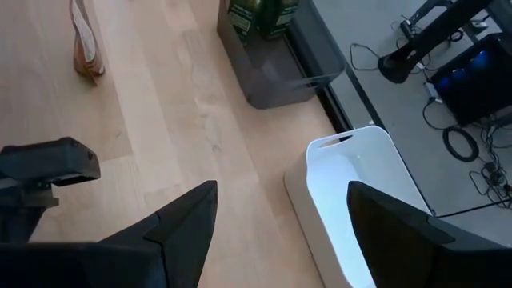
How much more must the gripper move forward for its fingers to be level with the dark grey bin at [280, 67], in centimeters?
36.3cm
